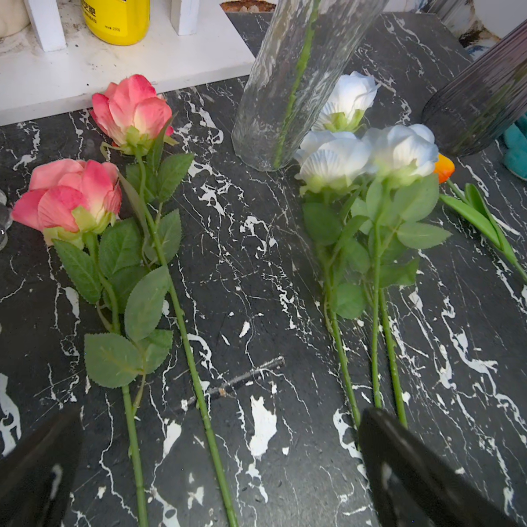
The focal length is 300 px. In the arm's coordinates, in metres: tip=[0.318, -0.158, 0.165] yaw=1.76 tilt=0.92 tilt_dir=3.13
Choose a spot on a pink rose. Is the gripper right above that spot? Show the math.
Pink rose: at (70, 203)
Spot straight below the gripper: (175, 410)
Offset right in the image ≈ -0.094 m
Offset up in the image ≈ 0.138 m
Image right, in the arm's axes = (cos(yaw), sin(yaw)) = (cos(1.76), sin(1.76)) = (-0.188, 0.982)
Image up, in the arm's axes = (-sin(yaw), cos(yaw)) = (-0.982, -0.188)
Move = offset right × image right + offset up × image up = -0.094 × (-0.188, 0.982) + 0.138 × (-0.982, -0.188) = (-0.118, -0.118) m
Goal = tip + move = (0.318, -0.158) + (-0.118, -0.118) = (0.200, -0.276) m
Length of the move = √((-0.118)² + (-0.118)²) = 0.167 m
Lined up (within 0.02 m)? 0.167 ≥ 0.02, so no
